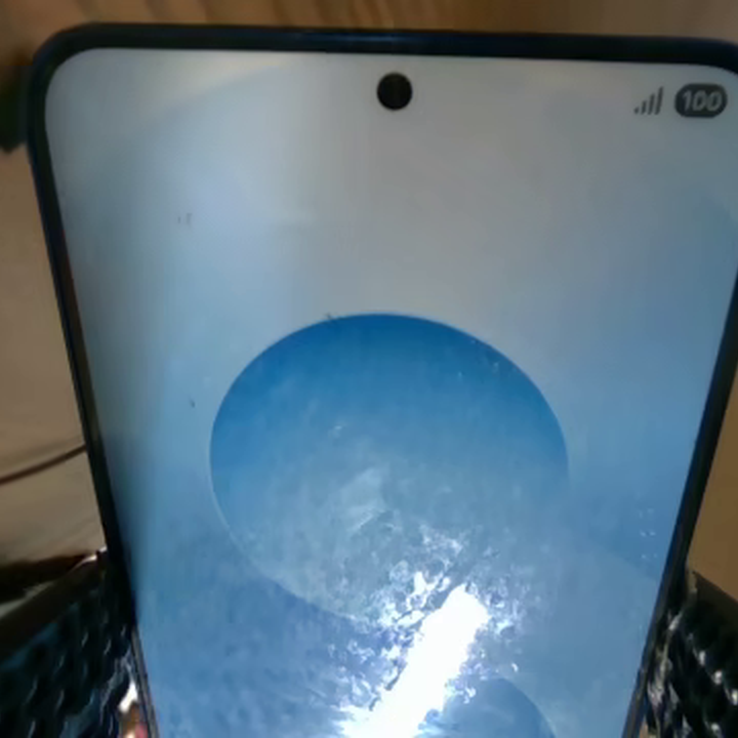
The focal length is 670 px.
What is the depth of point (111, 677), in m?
0.09
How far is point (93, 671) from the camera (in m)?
0.08
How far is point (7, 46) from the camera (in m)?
0.15
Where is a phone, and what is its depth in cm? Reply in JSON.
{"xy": [408, 234], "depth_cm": 6.8}
